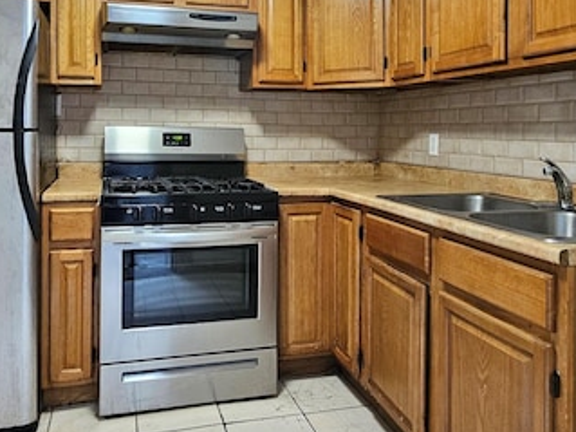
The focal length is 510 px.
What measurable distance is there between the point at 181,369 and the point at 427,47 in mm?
1756

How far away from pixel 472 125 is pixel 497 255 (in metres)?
1.16

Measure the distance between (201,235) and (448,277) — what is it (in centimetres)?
101

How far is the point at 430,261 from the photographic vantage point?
1794 mm

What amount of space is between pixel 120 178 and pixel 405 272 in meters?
1.51

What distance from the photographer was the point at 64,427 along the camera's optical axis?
2114mm

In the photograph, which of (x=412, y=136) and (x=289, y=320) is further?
(x=412, y=136)

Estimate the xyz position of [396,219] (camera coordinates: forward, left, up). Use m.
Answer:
(1.98, -0.39, 0.00)

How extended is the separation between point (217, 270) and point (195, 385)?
497 mm

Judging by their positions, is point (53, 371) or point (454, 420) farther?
point (53, 371)

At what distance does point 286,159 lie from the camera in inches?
120

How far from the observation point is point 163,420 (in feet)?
7.25

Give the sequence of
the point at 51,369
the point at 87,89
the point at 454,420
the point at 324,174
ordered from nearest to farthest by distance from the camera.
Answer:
the point at 454,420
the point at 51,369
the point at 87,89
the point at 324,174

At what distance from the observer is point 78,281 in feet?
6.92

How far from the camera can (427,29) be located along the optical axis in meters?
2.19

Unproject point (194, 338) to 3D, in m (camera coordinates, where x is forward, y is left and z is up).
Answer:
(2.27, 0.42, -0.51)

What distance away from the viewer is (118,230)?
2077mm

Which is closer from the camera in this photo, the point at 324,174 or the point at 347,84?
the point at 347,84

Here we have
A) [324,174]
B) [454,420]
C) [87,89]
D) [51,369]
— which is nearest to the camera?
[454,420]

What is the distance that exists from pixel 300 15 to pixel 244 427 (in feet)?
6.46

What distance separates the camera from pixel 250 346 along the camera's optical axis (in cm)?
236

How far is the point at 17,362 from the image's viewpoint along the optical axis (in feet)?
6.35

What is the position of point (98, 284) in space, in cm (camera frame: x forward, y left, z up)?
(213, 81, -28)
